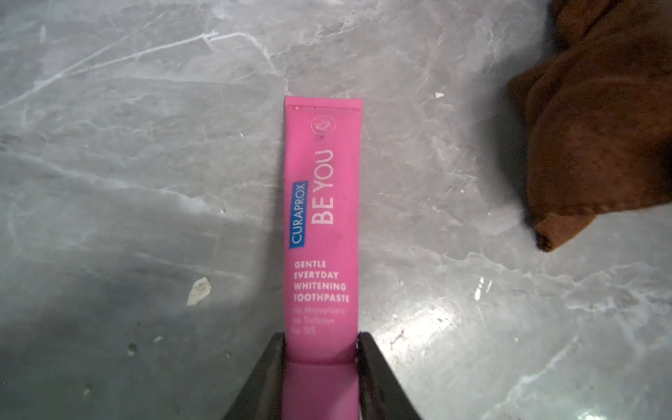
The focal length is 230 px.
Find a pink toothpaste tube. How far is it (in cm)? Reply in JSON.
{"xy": [323, 123], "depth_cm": 12.0}
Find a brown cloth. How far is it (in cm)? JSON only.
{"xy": [593, 99], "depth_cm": 10.9}
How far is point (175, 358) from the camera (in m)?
0.108
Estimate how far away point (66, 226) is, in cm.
11.4
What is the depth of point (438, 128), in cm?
14.9
